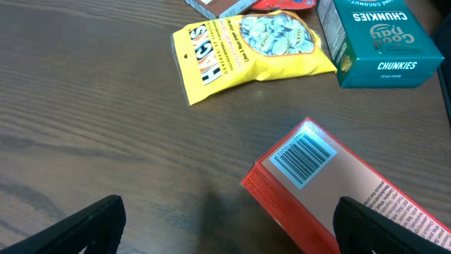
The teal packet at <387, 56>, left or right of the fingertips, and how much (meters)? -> 0.149 meters to the right
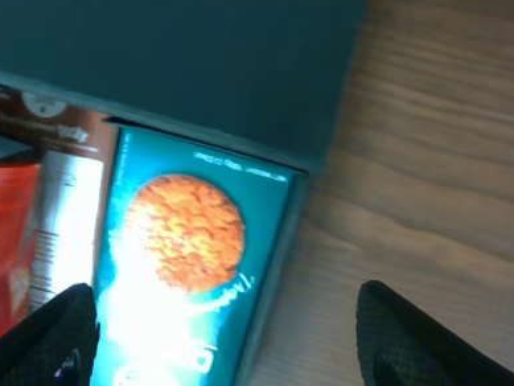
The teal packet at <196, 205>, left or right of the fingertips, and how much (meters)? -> 0.011 meters to the left
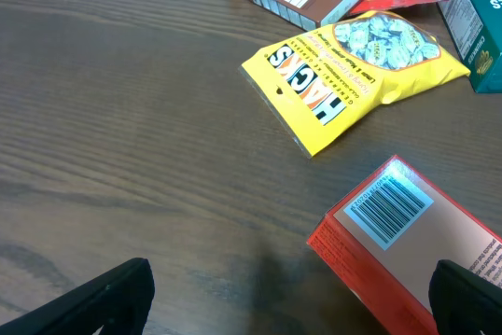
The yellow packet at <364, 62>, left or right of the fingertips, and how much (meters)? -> 0.060 meters to the right
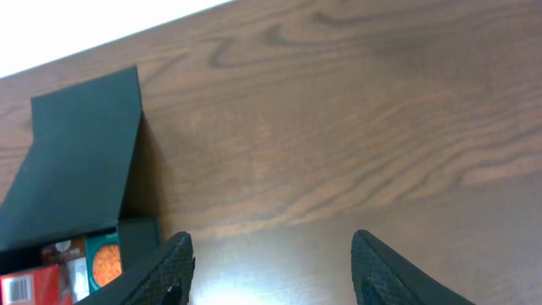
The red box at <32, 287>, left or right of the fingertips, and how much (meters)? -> 0.292 meters to the left
